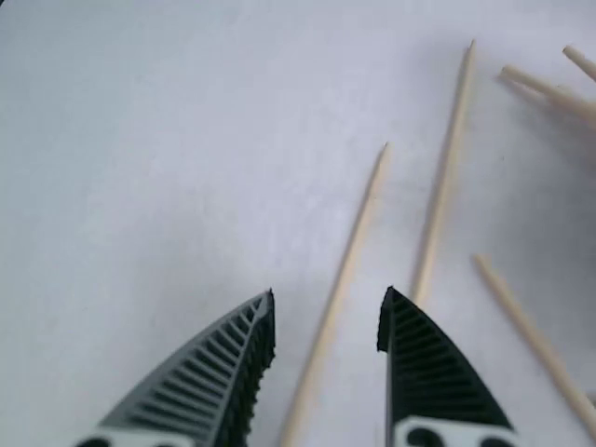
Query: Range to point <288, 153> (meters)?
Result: The depth is 0.246 m.
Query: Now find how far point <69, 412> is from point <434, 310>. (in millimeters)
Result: Estimated: 180 mm.
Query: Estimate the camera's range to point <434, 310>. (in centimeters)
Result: I'd estimate 18.3 cm.
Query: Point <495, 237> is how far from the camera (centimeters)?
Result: It's about 19.1 cm away.
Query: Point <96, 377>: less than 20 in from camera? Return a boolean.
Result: true
